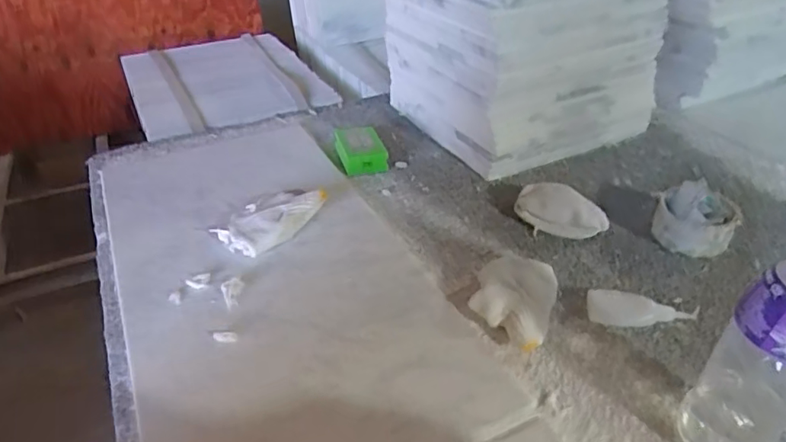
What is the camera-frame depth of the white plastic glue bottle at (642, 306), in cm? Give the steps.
Edge pixels: (586, 304), (698, 315)
Physical size across the line of sight ≈ 11.2 cm
Apparent size = √((698 − 586)² + (315 − 304)²) = 113 px
Focal length ≈ 550 px
Distance from the camera = focal length × physical size / apparent size = 550 × 11.2 / 113 = 54.5 cm
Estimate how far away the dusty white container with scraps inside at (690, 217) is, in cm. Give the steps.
Edge pixels: (651, 220), (742, 219)
Physical size across the line of sight ≈ 10.6 cm
Apparent size = √((742 − 651)² + (220 − 219)²) = 91 px
Distance from the camera = focal length × physical size / apparent size = 550 × 10.6 / 91 = 64.1 cm
